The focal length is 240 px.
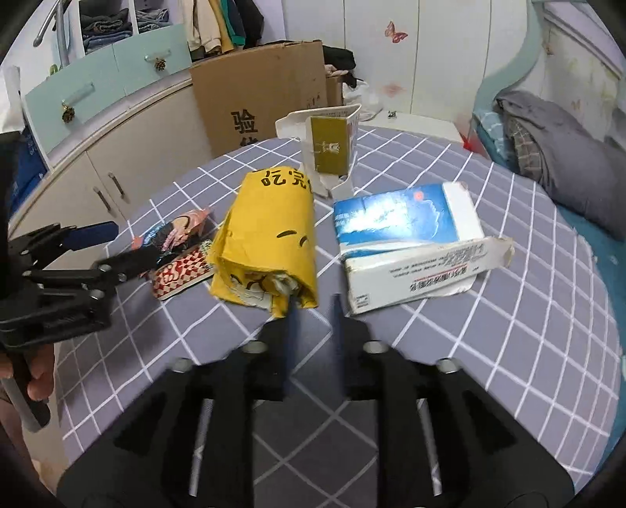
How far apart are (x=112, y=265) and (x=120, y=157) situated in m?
0.747

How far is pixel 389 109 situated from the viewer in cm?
122.9

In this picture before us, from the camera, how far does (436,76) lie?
0.971 metres

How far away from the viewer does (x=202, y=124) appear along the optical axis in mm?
881

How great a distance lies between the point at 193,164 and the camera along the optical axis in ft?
2.976

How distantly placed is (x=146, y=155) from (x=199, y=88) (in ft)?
1.093

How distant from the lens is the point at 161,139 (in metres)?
0.709

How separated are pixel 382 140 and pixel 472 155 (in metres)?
0.127

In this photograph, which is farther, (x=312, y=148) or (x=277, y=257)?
(x=312, y=148)

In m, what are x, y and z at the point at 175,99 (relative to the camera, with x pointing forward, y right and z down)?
(0.698, -0.537, -0.546)

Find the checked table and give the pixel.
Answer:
[508, 351]

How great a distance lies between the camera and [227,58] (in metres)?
0.611

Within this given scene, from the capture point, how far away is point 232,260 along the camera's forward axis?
11.7 cm

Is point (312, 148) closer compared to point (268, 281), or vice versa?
point (268, 281)

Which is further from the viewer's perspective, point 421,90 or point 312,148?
point 421,90

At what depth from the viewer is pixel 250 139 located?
2.833 ft

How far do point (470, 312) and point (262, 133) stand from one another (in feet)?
2.906

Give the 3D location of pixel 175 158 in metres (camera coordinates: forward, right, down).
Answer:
(0.799, -0.551, -0.324)
